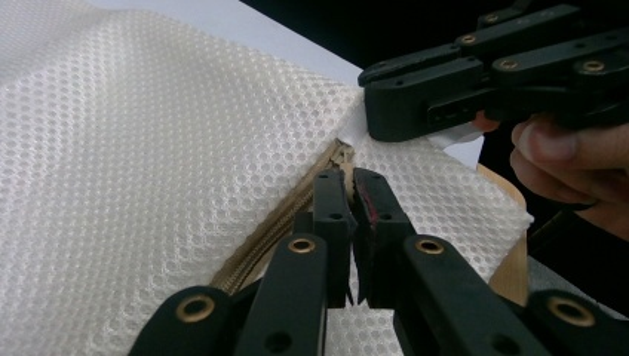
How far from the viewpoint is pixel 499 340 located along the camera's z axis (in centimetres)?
4.5

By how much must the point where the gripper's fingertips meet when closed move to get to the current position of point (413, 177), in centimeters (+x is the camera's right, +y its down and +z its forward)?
(3.7, -0.8, 3.8)

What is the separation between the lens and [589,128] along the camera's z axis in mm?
120

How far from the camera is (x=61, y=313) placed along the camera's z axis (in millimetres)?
133

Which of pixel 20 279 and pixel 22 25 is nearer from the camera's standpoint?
pixel 20 279

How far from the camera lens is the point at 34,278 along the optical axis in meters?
0.14

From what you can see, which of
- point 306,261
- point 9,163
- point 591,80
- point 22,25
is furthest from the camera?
point 22,25

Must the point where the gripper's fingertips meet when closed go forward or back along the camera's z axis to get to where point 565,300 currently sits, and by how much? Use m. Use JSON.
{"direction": "back", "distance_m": 0.060}

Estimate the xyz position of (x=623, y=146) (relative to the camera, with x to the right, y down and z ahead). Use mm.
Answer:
(115, -12, 119)

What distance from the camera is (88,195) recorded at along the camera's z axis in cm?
16.3

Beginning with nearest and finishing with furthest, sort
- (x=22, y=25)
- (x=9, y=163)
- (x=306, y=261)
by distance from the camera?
1. (x=306, y=261)
2. (x=9, y=163)
3. (x=22, y=25)

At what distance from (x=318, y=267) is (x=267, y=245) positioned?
0.07m

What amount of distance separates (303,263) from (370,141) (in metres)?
0.10

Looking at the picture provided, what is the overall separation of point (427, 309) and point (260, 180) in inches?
3.53

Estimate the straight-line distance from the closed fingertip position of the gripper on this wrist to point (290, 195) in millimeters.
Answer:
22

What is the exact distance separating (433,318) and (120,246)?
0.14 meters

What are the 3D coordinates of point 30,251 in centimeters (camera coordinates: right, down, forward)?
(-12.6, 3.2, 14.2)

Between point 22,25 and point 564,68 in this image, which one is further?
point 22,25

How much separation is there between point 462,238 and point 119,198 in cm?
16.6

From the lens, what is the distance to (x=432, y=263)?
0.197ft

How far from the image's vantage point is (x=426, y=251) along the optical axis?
0.06 meters

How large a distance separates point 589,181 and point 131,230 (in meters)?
0.22

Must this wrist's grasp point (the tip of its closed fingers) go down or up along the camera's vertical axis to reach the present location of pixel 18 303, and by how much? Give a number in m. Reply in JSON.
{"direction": "down", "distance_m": 0.043}

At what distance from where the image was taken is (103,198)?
6.37 inches

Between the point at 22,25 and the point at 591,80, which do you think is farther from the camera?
the point at 22,25

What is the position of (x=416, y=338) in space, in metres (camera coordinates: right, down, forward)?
(0.020, 0.031, 0.062)

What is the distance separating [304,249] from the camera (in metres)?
0.07
